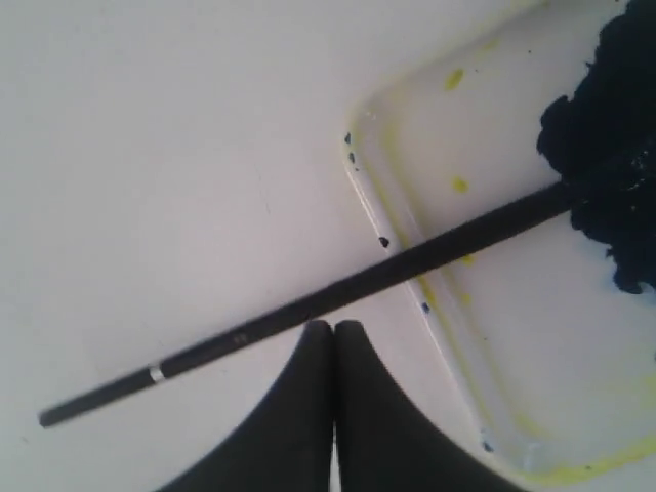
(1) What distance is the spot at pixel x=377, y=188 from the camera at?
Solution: It's about 23.6cm away.
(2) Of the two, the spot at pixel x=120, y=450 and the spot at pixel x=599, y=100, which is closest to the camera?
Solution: The spot at pixel x=599, y=100, by the look of it.
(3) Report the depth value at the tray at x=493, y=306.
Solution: The camera is 23.1cm from the tray at x=493, y=306.
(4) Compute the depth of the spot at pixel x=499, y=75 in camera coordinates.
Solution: It's 23.0cm away.
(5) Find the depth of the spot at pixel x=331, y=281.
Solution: 24.0cm, roughly.
